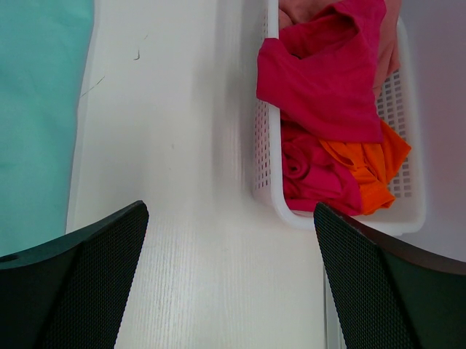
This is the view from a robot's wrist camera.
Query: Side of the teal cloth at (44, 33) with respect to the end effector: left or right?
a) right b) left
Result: b)
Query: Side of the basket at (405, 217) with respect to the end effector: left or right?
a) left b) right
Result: b)
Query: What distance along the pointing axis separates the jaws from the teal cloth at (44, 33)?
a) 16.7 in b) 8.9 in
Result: b)
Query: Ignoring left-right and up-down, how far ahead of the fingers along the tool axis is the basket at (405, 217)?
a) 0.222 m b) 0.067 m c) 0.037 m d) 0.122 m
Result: d)
